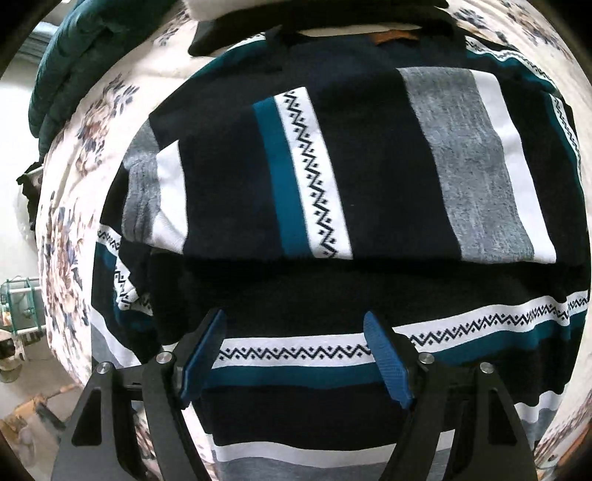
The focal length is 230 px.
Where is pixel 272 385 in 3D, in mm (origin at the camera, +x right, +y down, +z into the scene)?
(-15, 93, 135)

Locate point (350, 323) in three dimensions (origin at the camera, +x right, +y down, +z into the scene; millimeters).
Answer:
(33, 44, 128)

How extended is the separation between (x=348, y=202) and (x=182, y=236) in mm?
114

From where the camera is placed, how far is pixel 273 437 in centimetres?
12.3

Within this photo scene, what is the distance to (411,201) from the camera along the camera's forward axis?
118 millimetres

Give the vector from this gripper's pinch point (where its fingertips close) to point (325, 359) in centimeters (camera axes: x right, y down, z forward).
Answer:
(1.8, 3.2, 0.1)

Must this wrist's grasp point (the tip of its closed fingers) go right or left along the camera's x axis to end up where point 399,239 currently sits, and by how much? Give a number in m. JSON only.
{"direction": "right", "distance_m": 0.059}

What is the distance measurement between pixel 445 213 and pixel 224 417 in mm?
210

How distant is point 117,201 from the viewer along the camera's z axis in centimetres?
17.2

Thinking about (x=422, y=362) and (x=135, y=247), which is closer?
(x=422, y=362)

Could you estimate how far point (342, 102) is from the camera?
121mm

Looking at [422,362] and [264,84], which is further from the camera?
[264,84]

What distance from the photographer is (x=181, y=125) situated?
0.152m

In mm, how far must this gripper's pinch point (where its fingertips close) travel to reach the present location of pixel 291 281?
20

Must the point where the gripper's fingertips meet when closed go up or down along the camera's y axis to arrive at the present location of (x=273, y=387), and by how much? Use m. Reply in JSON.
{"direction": "down", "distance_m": 0.058}

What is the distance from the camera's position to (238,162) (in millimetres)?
139

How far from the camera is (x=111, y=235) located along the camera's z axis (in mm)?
174

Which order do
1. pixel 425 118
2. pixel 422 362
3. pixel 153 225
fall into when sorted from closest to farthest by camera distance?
pixel 422 362, pixel 425 118, pixel 153 225

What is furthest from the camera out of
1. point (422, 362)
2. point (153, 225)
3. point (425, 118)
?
point (153, 225)

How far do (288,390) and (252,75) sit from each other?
24.2 centimetres

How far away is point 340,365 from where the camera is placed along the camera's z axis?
128 mm

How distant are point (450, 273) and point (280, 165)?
127 mm

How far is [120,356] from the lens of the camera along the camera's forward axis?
0.612ft

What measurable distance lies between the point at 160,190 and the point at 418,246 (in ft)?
0.619

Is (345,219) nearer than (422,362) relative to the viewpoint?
No

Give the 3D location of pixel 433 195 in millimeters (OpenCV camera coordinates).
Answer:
(84, -32, 116)
